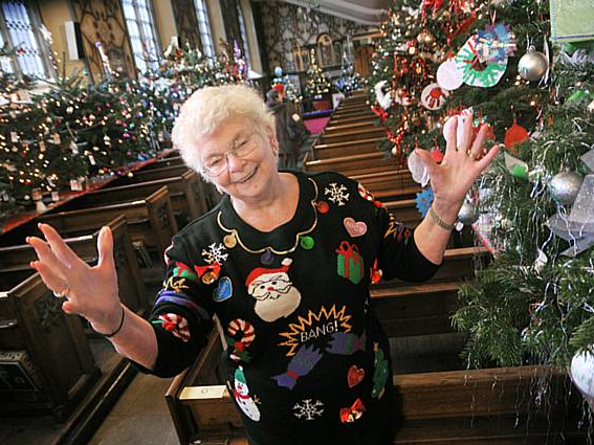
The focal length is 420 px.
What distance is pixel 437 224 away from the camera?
1108 millimetres

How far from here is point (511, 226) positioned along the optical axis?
1007mm

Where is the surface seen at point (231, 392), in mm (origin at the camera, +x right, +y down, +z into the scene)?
(-190, 487, 1206)

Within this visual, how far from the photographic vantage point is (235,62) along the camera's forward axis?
12397 millimetres

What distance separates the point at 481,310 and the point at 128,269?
9.55ft

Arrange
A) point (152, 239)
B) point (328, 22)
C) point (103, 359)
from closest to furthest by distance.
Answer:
point (103, 359), point (152, 239), point (328, 22)

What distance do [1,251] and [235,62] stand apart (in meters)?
10.6

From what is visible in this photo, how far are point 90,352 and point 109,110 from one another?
4.09 m

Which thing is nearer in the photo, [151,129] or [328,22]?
[151,129]

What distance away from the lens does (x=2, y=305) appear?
236cm

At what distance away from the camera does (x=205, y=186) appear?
5.65 m

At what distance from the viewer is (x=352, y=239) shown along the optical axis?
44.3 inches

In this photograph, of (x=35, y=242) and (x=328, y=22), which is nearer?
(x=35, y=242)

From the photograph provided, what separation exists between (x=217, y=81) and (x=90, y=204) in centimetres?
637

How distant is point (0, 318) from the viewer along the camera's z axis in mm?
2409

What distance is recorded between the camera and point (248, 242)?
1.08m

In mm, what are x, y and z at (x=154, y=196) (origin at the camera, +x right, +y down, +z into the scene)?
(-1343, -247, 3944)

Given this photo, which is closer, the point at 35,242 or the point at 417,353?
the point at 35,242

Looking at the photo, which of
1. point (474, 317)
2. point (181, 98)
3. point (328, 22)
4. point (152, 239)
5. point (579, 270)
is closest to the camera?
point (579, 270)

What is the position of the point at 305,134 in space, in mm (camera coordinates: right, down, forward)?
(186, -1976, 9476)

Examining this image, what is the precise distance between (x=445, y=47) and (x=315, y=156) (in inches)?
112

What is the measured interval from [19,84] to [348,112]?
240 inches

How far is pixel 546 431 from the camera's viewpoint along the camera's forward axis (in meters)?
1.26
